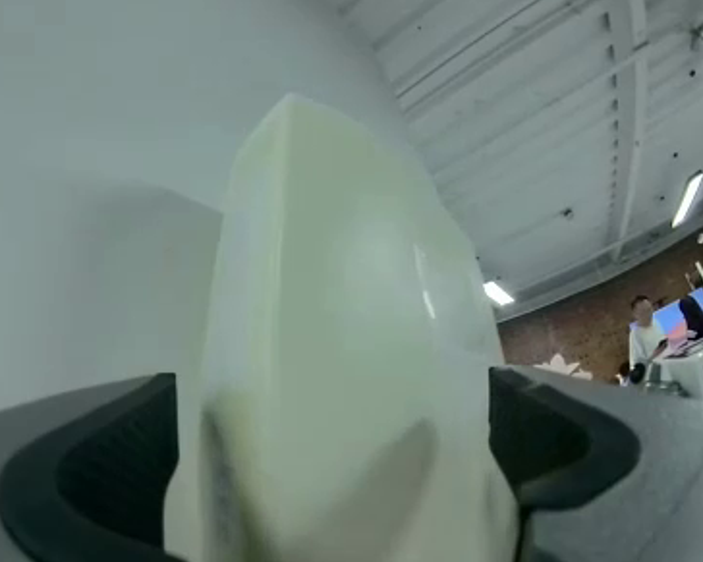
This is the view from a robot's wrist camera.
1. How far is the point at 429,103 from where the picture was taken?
148.3 centimetres
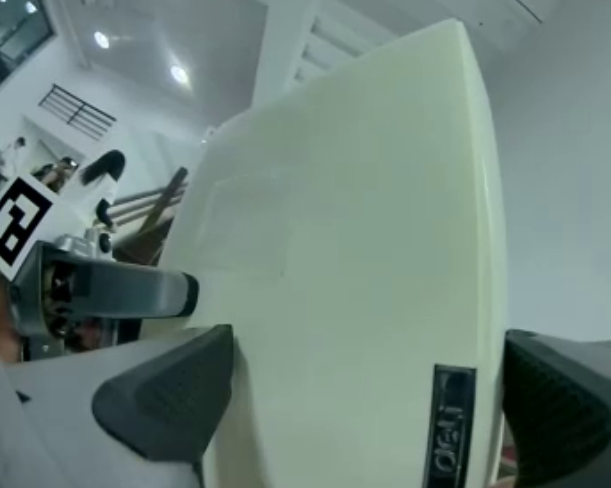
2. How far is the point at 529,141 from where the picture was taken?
79.9 centimetres
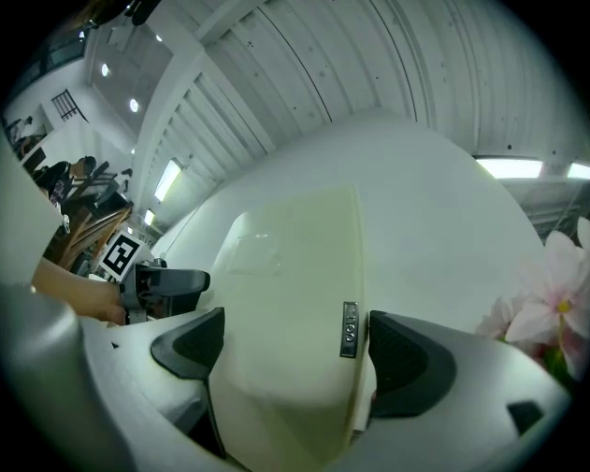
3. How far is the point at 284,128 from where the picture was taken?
125.5 centimetres
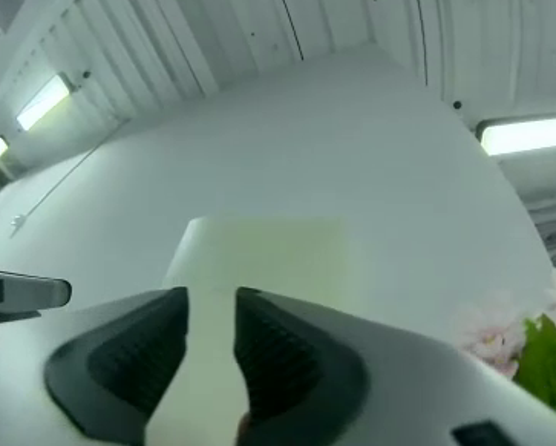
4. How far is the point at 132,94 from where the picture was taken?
155.8 centimetres
